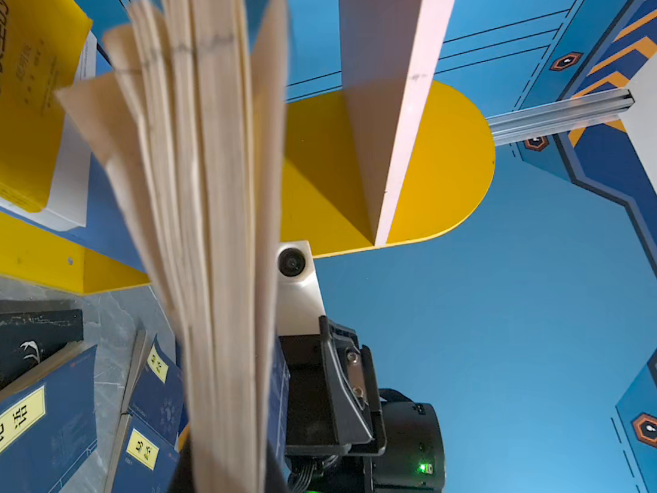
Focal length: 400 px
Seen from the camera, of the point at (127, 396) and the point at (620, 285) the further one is the point at (620, 285).
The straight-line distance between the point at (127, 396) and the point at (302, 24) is 58.0 centimeters.
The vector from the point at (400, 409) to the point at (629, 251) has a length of 70.9 centimeters.
